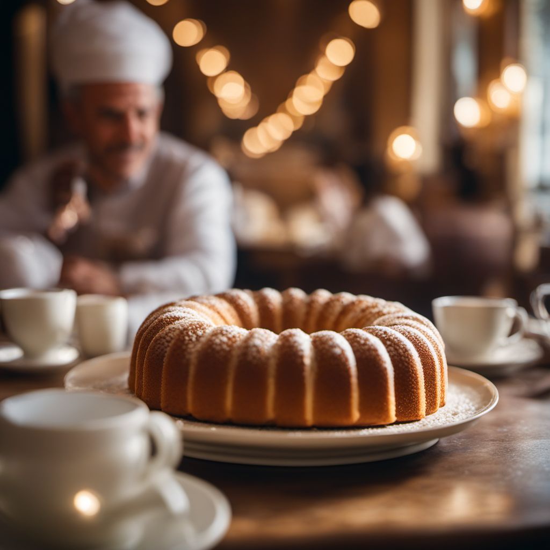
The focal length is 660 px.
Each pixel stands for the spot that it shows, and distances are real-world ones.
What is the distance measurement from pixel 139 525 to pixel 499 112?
482 cm

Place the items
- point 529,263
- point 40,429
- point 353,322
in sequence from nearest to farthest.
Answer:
1. point 40,429
2. point 353,322
3. point 529,263

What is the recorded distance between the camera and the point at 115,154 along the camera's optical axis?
2156mm

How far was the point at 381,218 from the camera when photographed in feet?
14.0

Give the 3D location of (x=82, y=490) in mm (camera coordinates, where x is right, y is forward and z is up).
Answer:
(-140, 481, -156)

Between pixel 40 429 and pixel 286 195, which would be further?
pixel 286 195

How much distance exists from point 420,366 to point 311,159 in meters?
8.85

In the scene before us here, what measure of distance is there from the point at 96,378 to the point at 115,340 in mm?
330

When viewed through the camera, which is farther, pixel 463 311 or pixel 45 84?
pixel 45 84

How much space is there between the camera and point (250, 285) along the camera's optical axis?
4.60 metres

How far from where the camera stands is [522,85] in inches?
175

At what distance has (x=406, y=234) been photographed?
4336 millimetres

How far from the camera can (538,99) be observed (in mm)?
5812

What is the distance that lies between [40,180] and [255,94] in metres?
7.48

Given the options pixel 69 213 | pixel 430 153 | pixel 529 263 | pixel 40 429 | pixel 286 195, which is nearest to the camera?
pixel 40 429

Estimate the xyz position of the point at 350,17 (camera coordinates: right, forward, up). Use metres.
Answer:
(1.02, 8.99, 3.49)

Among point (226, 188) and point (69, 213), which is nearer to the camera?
point (69, 213)

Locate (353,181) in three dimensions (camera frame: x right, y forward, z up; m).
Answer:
(0.84, 7.08, 1.00)

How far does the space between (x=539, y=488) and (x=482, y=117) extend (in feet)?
16.6

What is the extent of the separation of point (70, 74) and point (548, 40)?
4.80 m

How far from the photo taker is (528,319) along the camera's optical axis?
1.60 meters

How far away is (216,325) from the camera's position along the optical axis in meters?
0.88

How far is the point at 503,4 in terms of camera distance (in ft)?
18.5
